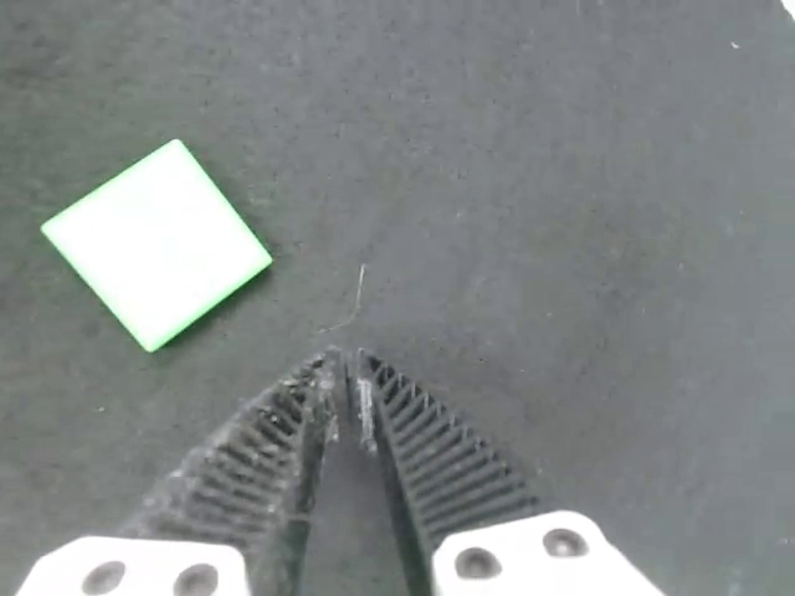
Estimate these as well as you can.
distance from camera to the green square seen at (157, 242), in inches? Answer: 5.3
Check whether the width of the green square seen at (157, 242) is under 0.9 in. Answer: no
